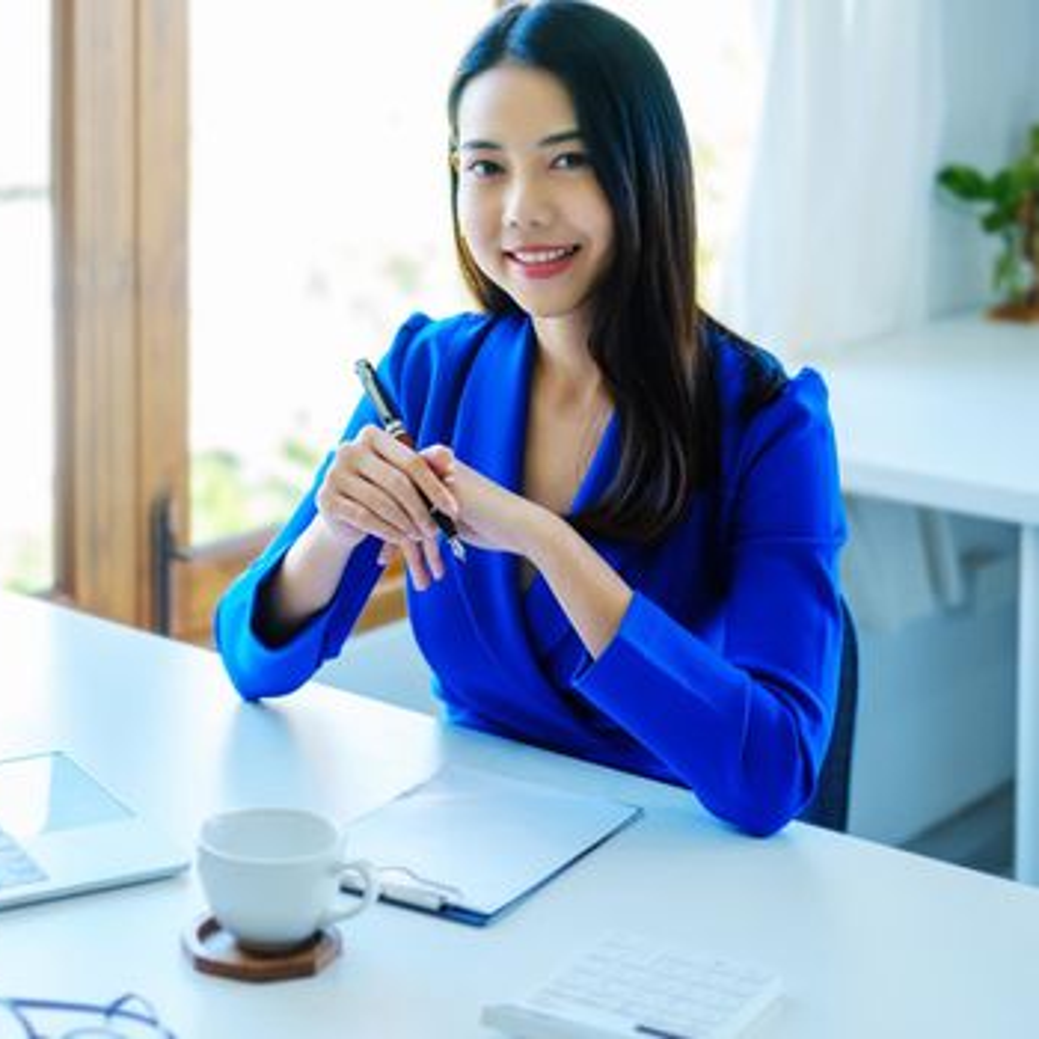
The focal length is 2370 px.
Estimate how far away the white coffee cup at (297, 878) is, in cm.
138.5
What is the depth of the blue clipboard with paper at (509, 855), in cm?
158.4
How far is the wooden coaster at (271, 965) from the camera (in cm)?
138.6
